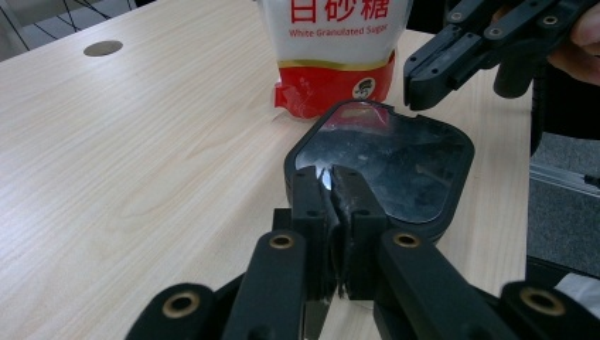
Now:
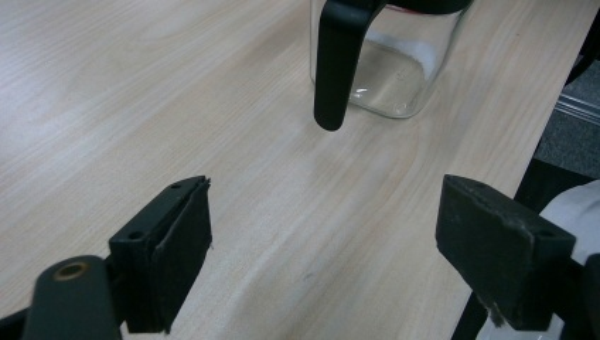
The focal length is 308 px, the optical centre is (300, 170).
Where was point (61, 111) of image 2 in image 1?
[36, 325]
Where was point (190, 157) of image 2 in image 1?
out of view
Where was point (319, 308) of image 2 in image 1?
out of view
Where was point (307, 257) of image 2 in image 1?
out of view
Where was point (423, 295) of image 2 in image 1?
out of view
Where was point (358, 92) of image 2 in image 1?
hidden
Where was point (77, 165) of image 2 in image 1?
out of view
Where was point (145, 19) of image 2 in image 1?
[125, 189]
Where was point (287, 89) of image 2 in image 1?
hidden
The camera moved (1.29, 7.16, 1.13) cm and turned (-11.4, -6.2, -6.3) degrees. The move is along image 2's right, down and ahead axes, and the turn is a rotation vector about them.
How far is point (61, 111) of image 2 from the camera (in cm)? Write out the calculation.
In image 1: (36, 325)
Lens distortion: small
Corrected for the turn = (36, 325) rotated by (11.4, 6.2, 6.3) degrees = (93, 222)
Shift in y = 222 - 111 = 111 px
Pixels from centre = 222 - 170 = 52 px
Depth = (focal length · move down - pixels from centre · move ahead) / shift = (308 · 7.16 - 52 · 1.13) / 111 = (2205.28 - 58.76) / 111 = 2146.52 / 111 = 19.3 cm
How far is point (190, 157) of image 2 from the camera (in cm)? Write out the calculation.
In image 1: out of view, so can't triangulate
Estimated depth ≈ 16.9 cm
